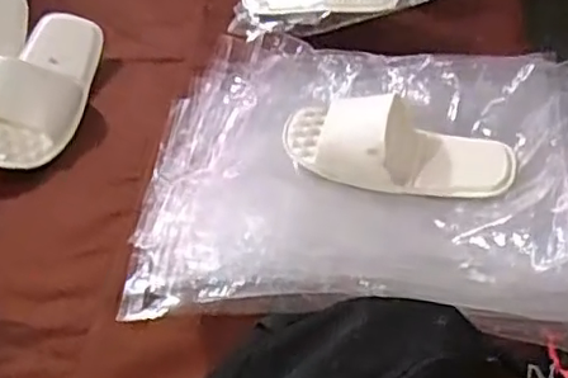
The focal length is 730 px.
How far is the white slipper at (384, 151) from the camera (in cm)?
72.4
